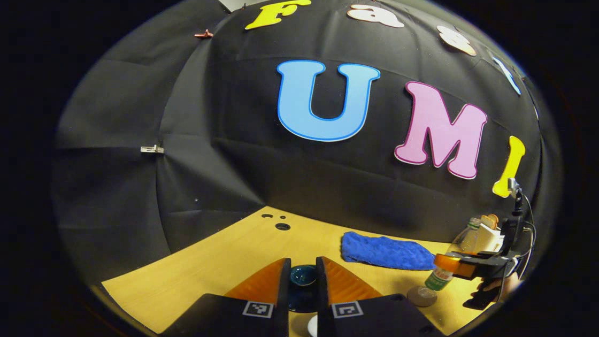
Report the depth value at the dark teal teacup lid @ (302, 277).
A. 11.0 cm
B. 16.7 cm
A
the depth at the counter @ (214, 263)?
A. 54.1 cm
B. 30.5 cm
B
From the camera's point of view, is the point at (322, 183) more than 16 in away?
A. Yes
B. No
A
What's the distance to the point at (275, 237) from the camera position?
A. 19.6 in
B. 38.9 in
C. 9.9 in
A
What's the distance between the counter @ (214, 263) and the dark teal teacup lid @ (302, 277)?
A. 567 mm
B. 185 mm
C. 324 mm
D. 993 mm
C
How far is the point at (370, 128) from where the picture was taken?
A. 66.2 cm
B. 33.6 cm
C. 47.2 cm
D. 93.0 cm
C
